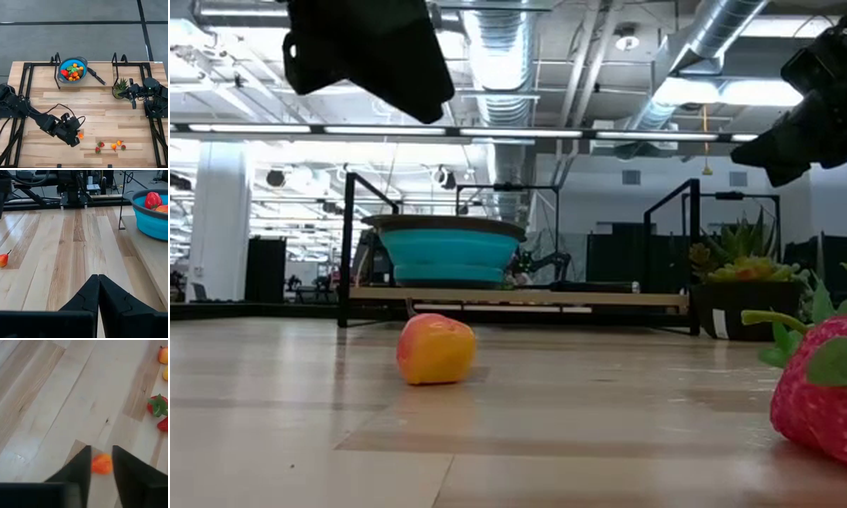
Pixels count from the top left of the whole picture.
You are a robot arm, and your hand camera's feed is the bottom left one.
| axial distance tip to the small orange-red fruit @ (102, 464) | 3 in |
